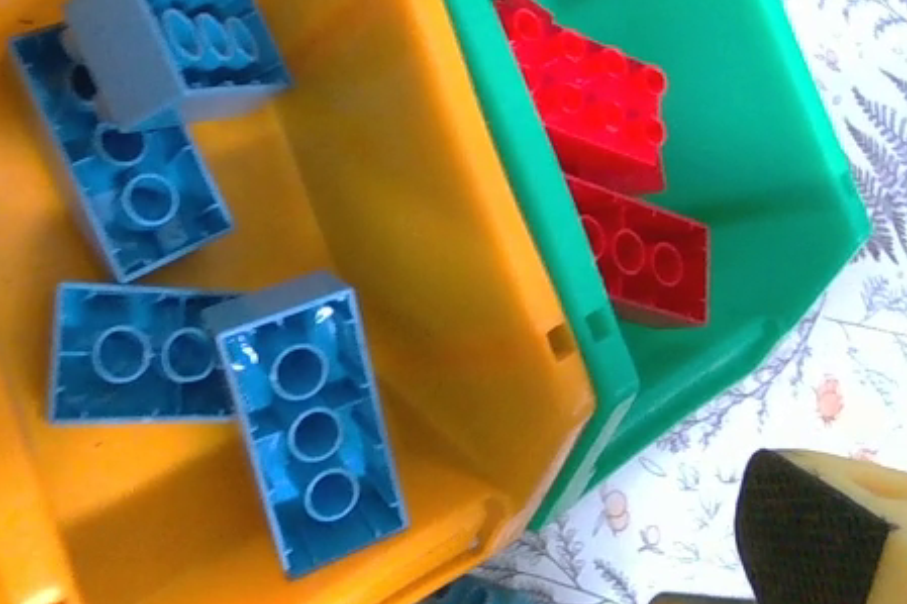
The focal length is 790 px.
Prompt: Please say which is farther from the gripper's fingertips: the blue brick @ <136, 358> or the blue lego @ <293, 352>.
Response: the blue brick

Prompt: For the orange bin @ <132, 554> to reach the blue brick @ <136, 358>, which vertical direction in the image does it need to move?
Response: up

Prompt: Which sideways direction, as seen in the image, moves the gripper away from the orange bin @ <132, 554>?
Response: right

